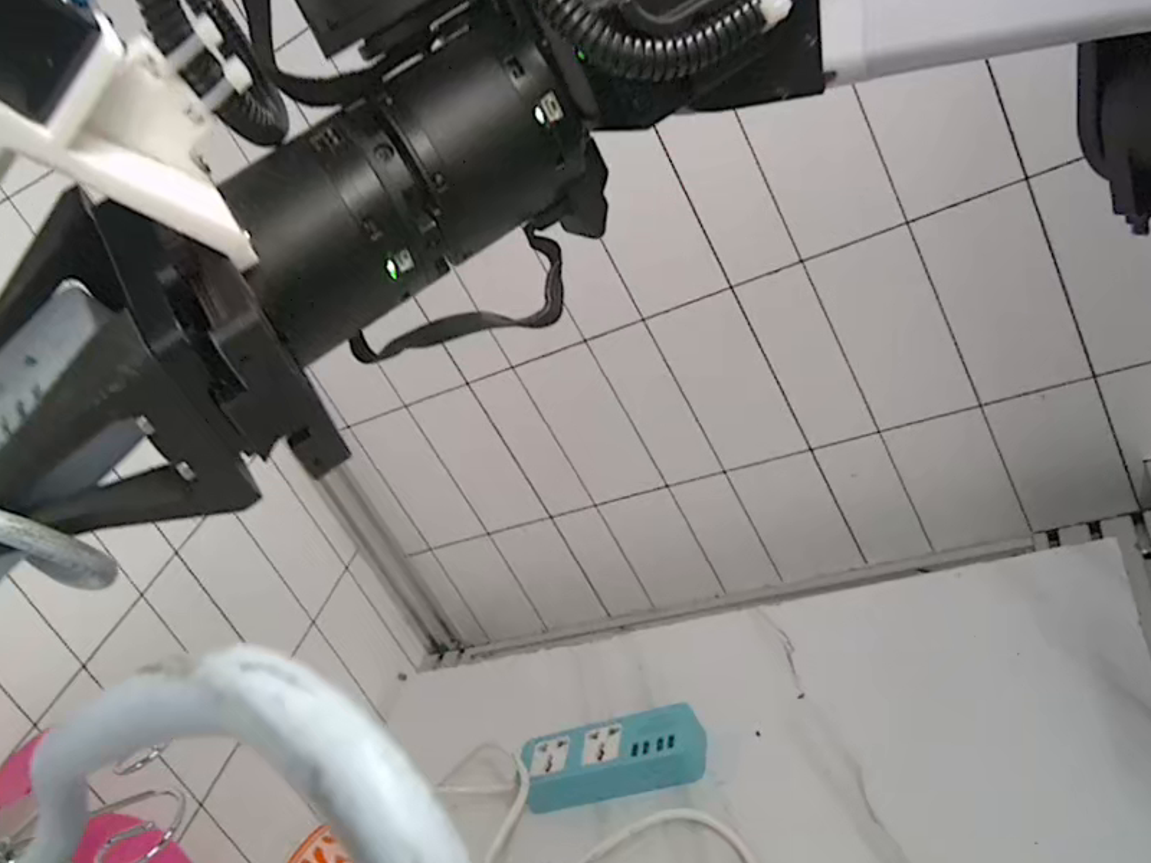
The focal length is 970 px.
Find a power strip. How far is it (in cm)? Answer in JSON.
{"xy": [648, 751], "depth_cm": 73.0}
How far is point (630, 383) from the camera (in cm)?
85.0
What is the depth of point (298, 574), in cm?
96.6
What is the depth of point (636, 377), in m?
0.843
